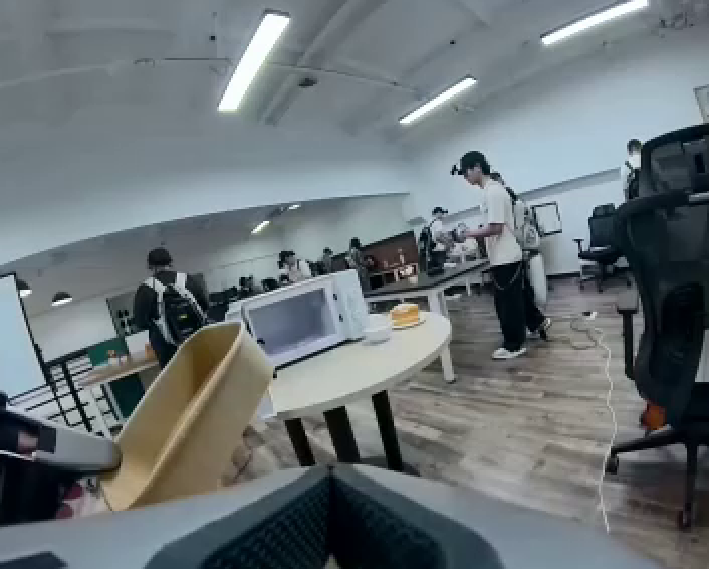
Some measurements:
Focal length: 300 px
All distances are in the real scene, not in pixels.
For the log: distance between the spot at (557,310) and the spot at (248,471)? about 3.16 meters
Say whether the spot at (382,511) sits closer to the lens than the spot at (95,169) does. yes
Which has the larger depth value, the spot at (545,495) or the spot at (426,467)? the spot at (426,467)
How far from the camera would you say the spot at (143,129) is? about 2.78 meters
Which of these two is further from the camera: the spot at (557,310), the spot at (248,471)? the spot at (557,310)
